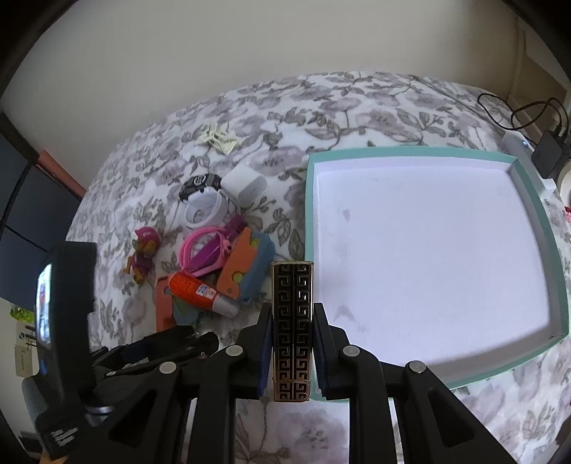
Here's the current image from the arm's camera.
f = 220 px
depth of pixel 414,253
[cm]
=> 18.1 centimeters
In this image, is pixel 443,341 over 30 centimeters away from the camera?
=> no
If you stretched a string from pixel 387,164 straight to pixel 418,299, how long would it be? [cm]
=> 15.1 centimeters
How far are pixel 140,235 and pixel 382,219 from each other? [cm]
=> 29.7 centimeters
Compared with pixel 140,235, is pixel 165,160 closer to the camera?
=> no
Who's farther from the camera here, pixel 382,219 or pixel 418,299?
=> pixel 382,219
